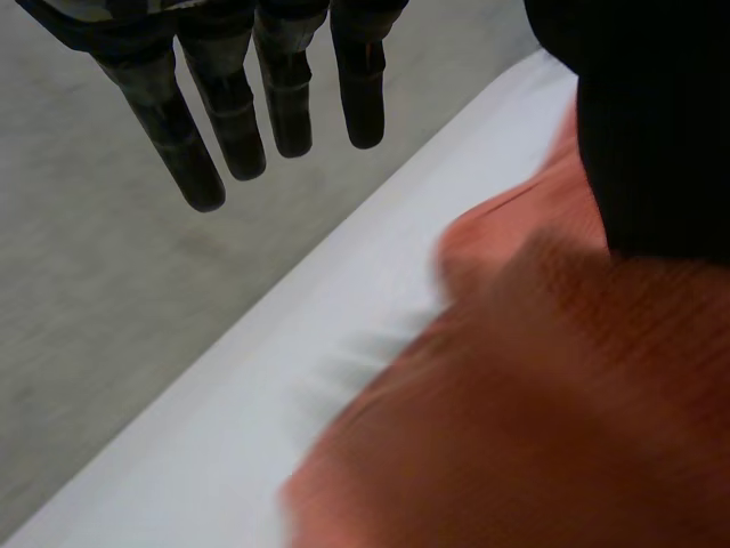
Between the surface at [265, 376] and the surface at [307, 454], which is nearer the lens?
surface at [307, 454]
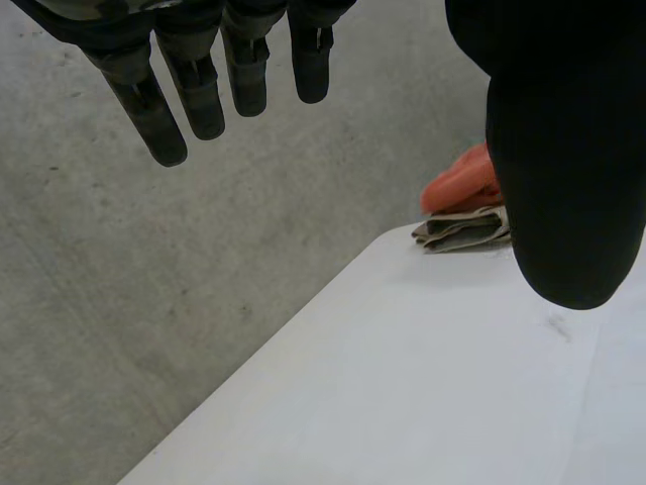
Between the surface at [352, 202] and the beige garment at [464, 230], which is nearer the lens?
beige garment at [464, 230]
